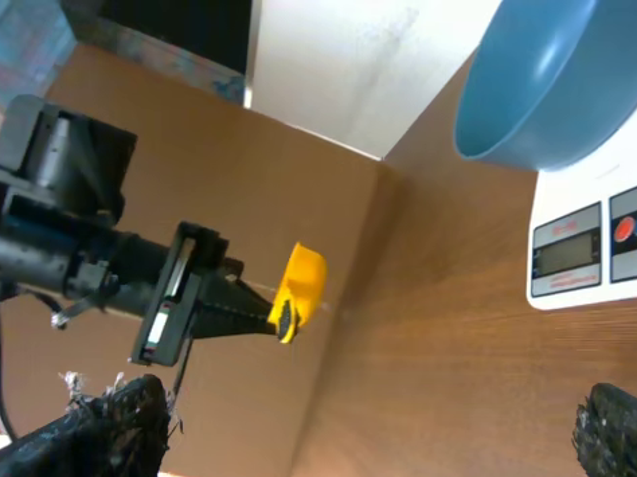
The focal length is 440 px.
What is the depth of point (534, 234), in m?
0.339
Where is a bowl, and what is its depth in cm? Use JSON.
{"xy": [571, 67], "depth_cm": 21.8}
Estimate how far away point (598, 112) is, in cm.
24.0
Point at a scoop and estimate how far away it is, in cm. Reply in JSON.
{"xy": [300, 290], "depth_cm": 31.1}
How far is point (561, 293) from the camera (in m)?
0.295
